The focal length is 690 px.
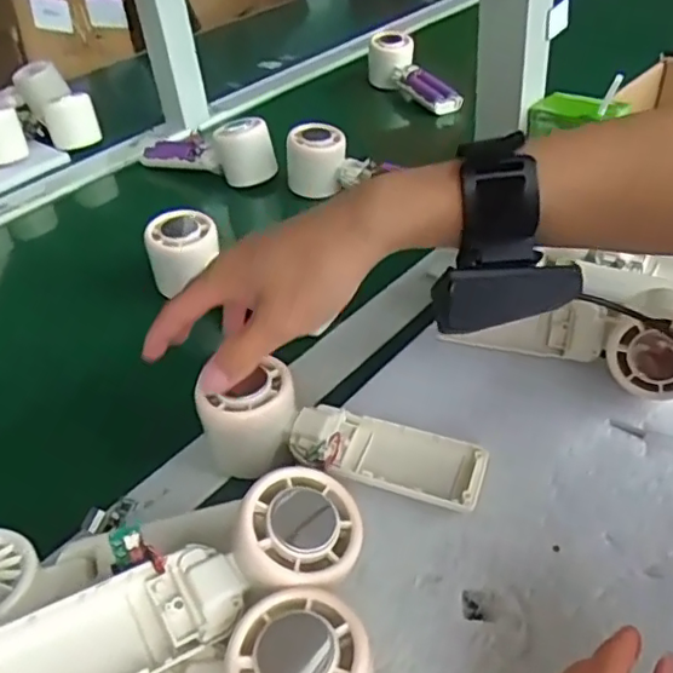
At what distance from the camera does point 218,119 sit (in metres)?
0.87

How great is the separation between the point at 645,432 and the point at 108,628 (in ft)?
0.99

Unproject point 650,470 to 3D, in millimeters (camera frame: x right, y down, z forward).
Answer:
(172, 73, 376)

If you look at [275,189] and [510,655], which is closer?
[510,655]

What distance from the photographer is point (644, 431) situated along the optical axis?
0.40m

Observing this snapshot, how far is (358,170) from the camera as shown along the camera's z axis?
0.65 m

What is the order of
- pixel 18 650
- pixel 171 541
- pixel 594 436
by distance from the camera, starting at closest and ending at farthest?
1. pixel 18 650
2. pixel 171 541
3. pixel 594 436

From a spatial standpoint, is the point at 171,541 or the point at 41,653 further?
the point at 171,541

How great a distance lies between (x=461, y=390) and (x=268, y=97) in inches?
23.87

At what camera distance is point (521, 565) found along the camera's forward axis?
1.113 feet

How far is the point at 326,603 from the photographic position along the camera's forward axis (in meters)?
0.28

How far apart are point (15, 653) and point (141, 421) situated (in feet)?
0.54

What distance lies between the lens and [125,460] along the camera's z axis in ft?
1.32

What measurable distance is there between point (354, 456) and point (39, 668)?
18.7 cm

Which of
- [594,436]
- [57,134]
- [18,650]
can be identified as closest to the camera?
[18,650]

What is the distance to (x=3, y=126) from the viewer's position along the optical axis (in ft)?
2.47

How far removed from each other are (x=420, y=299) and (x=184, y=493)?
0.23 meters

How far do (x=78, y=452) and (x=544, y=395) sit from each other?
28.7 centimetres

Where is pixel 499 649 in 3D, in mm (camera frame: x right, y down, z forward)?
(74, 142, 311)

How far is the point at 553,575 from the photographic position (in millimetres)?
334

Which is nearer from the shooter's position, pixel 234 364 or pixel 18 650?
pixel 18 650

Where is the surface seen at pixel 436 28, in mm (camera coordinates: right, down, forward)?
(171, -528, 1177)

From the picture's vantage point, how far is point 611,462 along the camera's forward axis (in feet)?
1.26
